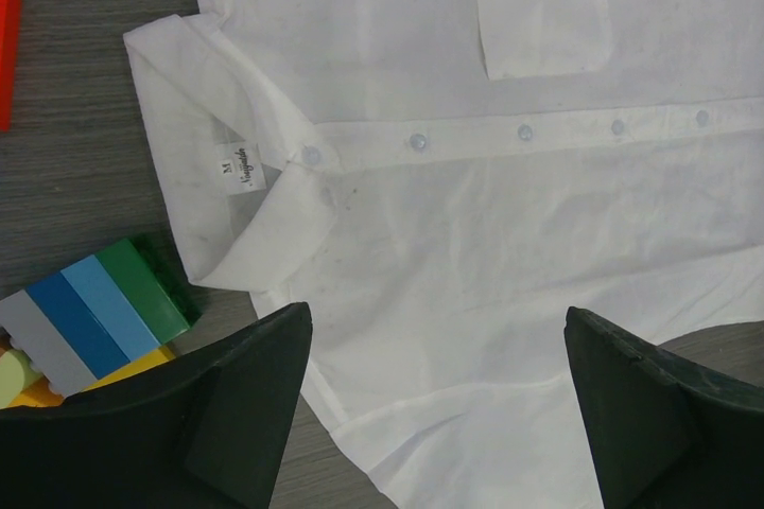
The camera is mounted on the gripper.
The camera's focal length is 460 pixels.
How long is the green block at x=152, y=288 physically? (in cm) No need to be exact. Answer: Approximately 6 centimeters.
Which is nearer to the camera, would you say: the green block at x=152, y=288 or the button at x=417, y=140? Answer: The green block is nearer the lens.
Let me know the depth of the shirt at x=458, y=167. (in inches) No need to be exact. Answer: Somewhere near 13 inches.
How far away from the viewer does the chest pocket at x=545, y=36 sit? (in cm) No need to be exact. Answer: Around 35 centimeters.
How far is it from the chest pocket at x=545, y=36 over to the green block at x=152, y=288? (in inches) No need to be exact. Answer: The distance is about 13 inches.
